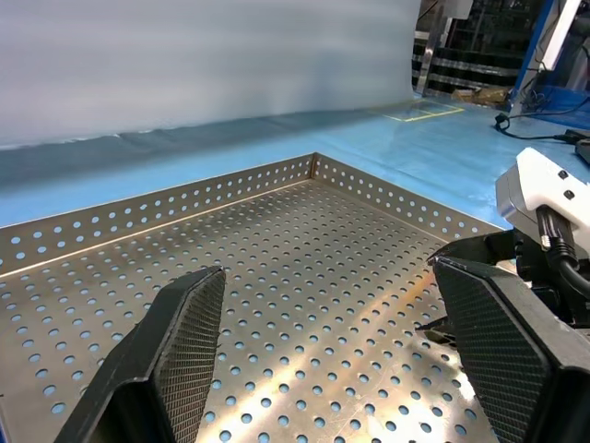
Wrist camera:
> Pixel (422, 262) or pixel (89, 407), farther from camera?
Pixel (422, 262)
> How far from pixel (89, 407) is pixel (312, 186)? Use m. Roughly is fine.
0.43 m
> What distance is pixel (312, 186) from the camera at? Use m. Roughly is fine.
0.48 m
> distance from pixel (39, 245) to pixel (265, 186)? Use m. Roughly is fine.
0.24 m
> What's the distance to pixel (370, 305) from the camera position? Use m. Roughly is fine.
0.29 m
